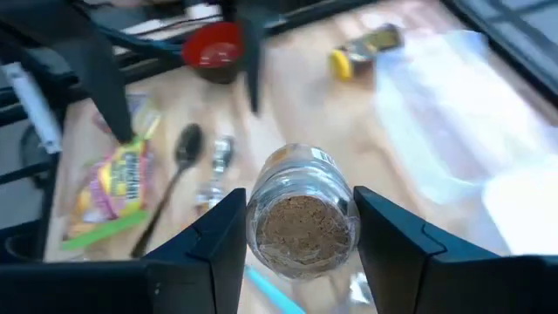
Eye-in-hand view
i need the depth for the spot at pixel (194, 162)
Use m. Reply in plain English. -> Roughly 0.429 meters from the viewpoint.
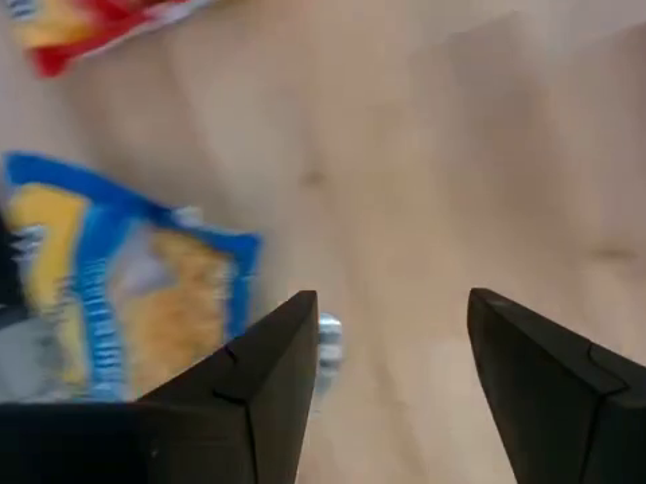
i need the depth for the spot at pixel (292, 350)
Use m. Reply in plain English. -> Roughly 0.079 meters from the viewpoint.
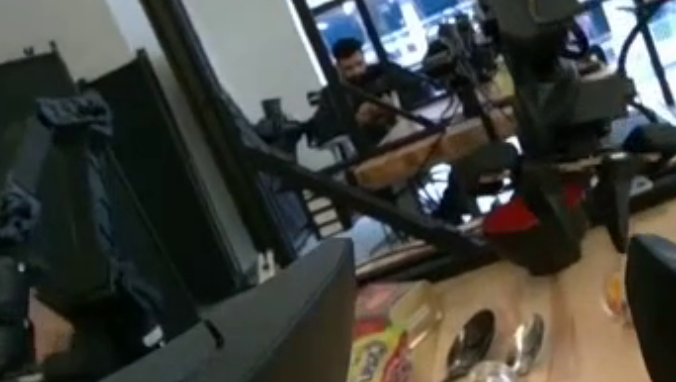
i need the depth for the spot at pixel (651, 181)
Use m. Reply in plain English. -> Roughly 0.696 meters from the viewpoint.
